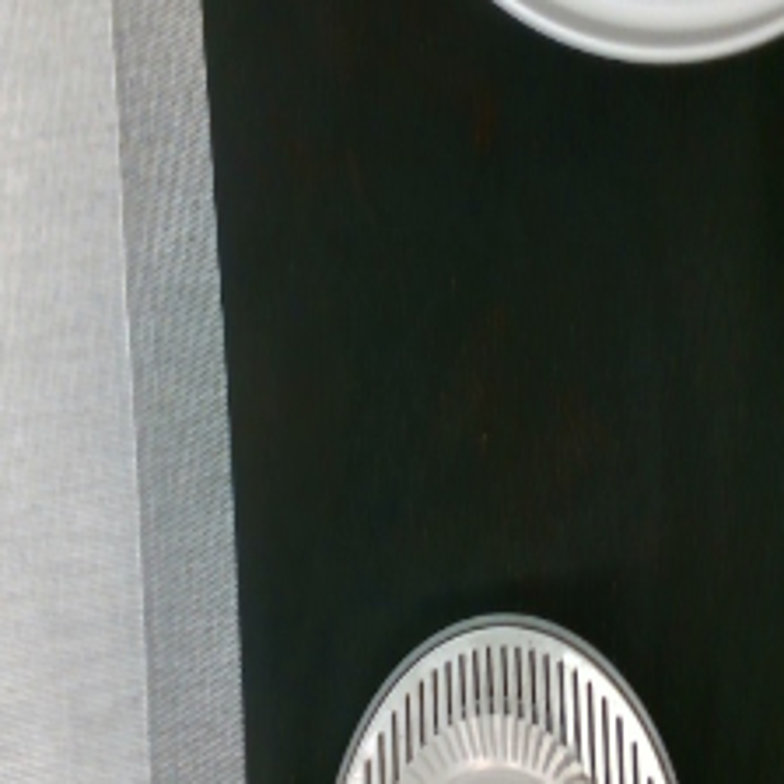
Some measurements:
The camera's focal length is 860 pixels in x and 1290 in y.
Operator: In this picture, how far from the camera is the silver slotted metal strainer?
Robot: 13.9 inches.
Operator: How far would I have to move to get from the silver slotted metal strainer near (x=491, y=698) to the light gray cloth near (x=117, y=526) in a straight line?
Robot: 6.8 inches.
